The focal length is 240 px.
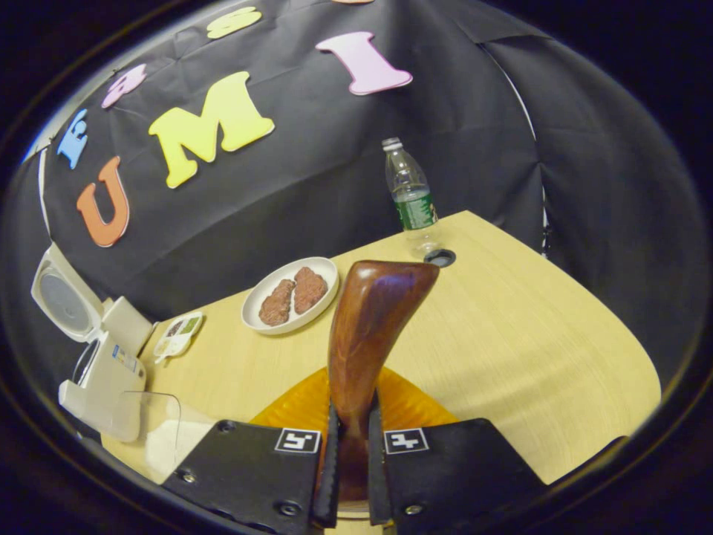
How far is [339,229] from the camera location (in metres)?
0.599

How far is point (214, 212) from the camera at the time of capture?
0.525 metres

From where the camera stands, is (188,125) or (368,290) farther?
(188,125)

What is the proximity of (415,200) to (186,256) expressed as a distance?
630mm

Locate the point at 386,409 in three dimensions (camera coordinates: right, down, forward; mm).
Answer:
(14, 72, 89)

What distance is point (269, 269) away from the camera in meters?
0.628

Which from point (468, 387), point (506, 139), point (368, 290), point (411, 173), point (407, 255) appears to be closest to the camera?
point (368, 290)

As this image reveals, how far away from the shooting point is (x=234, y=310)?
465 mm

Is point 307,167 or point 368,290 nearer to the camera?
point 368,290

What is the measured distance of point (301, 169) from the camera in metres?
0.506

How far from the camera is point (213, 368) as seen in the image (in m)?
0.313

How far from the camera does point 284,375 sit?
26.6cm

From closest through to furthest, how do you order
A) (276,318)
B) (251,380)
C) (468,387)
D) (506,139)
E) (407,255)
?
1. (468,387)
2. (251,380)
3. (276,318)
4. (407,255)
5. (506,139)

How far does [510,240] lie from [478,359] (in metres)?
0.246

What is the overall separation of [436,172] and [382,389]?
1.952ft

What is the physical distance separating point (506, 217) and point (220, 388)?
0.877 metres

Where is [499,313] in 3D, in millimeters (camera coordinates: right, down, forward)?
(165, 58, 233)

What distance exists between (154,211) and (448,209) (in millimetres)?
839

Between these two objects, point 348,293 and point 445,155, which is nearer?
point 348,293

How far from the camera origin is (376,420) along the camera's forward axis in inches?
3.06

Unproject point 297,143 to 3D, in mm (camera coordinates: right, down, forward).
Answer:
(-134, -328, 472)

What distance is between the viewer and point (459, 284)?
0.302 metres

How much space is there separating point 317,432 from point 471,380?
176 millimetres
